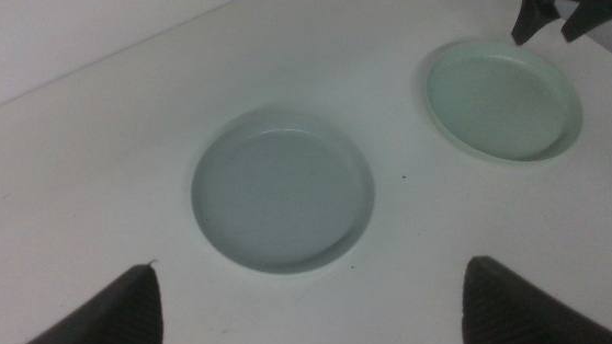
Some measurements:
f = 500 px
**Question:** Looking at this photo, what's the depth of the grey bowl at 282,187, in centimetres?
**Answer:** 52.5 cm.

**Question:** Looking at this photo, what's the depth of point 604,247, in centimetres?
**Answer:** 51.1 cm.

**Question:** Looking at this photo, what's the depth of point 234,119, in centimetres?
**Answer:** 57.9 cm.

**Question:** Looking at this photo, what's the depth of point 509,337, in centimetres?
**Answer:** 9.6 cm.

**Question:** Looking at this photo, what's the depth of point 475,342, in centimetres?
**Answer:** 11.1 cm.

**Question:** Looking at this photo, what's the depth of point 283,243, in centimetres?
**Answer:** 48.8 cm.

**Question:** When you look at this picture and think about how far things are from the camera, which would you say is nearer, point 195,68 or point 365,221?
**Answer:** Point 365,221, it seems.

